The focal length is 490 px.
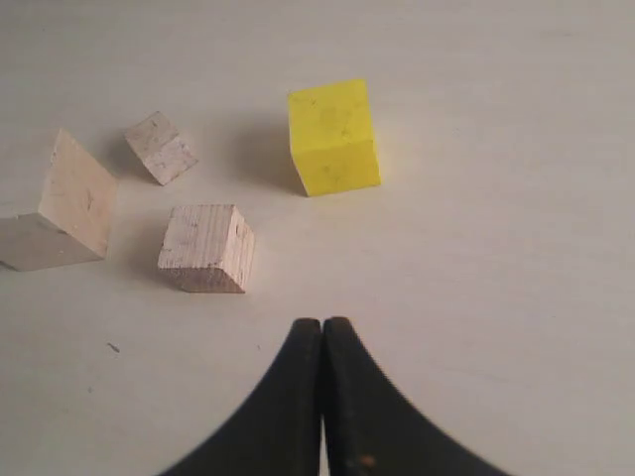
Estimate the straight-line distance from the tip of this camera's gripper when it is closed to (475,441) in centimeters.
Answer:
22.2

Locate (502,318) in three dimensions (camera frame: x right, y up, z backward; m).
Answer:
(0.123, -0.066, -0.325)

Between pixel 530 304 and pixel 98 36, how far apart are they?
1.745 ft

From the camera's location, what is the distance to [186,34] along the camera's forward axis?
1.761ft

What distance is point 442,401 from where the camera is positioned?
30.9 centimetres

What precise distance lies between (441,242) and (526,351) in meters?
0.092

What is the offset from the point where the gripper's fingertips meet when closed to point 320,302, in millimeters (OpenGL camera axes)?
(2, -28, -237)

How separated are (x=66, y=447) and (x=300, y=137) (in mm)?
275

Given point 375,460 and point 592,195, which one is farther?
point 592,195

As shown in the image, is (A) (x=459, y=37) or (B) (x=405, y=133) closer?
(B) (x=405, y=133)

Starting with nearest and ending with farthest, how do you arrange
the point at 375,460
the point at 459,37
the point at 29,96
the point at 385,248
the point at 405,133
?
the point at 375,460 < the point at 385,248 < the point at 405,133 < the point at 459,37 < the point at 29,96

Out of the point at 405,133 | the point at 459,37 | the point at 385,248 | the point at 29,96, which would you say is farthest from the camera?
the point at 29,96

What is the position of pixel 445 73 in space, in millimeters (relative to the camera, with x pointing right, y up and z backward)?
(115, 128, -436)

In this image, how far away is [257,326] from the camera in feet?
1.178

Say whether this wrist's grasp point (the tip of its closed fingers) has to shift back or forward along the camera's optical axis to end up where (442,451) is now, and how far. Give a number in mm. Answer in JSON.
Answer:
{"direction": "back", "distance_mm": 55}

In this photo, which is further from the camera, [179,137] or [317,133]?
[179,137]

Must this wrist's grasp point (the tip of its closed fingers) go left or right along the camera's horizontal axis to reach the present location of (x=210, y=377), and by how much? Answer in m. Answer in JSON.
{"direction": "left", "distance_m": 0.076}

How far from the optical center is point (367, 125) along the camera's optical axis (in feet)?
1.146

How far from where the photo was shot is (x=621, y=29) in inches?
16.50

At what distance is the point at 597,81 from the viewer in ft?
1.306

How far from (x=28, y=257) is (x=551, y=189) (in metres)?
0.415

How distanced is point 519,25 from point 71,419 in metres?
0.489

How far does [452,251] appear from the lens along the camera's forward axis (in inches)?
13.94

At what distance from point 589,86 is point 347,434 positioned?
415 mm

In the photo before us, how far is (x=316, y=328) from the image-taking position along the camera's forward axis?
4.30 inches

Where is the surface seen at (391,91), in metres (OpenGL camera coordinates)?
(0.068, 0.114, -0.439)

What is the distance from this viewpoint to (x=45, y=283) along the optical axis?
419 mm
